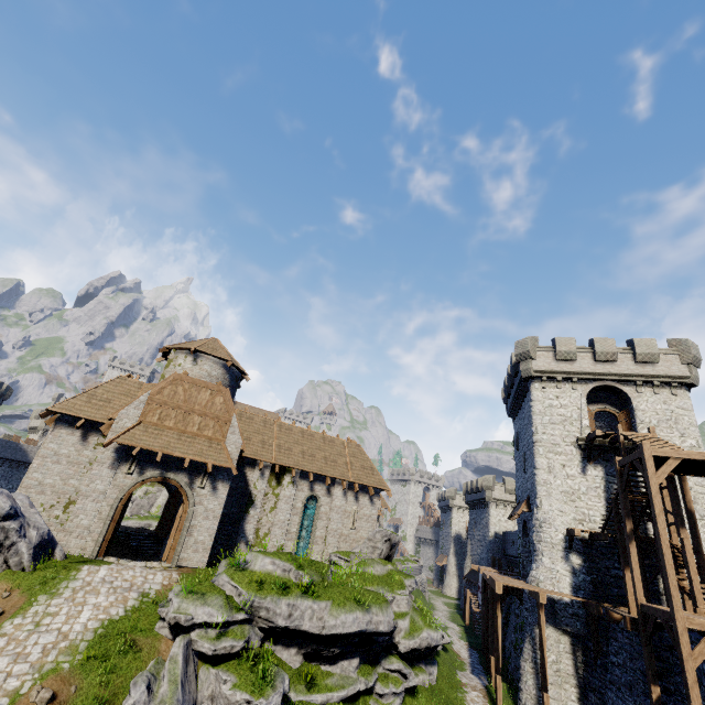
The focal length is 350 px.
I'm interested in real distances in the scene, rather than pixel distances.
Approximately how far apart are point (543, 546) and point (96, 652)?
23009 millimetres

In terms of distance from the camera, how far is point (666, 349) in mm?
25297

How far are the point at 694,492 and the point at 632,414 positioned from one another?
212 inches

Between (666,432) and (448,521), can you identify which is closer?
(666,432)

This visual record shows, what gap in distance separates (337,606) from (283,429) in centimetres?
1335

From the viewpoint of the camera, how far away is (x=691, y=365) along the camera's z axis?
24281mm

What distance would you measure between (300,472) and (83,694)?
50.7 feet

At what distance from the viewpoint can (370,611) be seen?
15.2m

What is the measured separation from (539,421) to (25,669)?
27852mm

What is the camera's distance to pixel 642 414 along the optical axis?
24203mm

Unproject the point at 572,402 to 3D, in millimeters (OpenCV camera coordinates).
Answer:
(16024, 3655, 25703)

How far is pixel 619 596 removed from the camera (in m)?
20.0

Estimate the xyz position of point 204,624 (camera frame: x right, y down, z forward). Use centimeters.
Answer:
(-502, 920, 1195)

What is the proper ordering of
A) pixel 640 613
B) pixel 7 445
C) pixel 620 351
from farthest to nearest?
pixel 7 445 > pixel 620 351 > pixel 640 613

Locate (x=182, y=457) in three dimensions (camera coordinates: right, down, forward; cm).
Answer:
(-897, 554, 1858)

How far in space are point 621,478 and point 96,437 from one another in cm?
2718

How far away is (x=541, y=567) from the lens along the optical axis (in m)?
21.7

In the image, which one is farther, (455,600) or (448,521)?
(448,521)

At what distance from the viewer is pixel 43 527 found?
14305 mm

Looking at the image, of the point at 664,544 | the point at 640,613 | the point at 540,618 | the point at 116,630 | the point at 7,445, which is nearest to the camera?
the point at 116,630

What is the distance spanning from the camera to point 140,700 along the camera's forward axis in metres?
9.33

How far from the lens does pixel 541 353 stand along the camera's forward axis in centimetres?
2747

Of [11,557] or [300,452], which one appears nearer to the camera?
[11,557]
